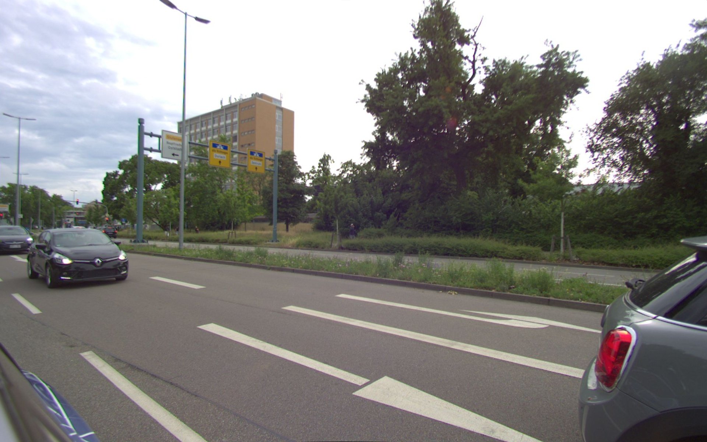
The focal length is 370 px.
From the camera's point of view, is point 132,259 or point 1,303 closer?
point 1,303

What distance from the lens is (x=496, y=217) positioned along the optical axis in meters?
24.8

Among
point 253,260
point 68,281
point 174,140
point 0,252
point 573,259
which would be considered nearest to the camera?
point 68,281

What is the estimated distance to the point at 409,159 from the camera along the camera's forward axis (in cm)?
2742

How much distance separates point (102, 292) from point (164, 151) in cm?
1707

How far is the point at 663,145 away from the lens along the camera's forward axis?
1958 cm

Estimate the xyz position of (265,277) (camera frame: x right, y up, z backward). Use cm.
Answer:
(-236, -160, -1052)

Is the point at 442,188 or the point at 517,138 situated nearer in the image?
the point at 517,138

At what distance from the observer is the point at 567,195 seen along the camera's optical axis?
16.2 meters

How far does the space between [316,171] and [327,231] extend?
26.9 ft

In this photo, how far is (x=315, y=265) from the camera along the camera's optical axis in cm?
1123

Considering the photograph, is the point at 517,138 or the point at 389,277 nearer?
the point at 389,277

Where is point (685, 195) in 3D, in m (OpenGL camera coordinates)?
(18.74, 1.31, -20.41)

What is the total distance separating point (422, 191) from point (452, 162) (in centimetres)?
373

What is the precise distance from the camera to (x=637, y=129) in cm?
2153

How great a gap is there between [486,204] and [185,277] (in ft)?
66.7

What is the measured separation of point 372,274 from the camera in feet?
31.1

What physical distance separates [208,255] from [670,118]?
24.1m

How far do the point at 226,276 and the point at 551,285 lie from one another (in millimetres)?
8296

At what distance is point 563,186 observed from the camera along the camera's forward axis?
15856 mm

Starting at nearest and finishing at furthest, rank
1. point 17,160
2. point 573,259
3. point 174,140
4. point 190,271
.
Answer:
point 190,271 < point 573,259 < point 174,140 < point 17,160

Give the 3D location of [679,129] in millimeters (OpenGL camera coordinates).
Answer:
(17727, 4680, -19652)

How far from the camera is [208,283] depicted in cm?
955
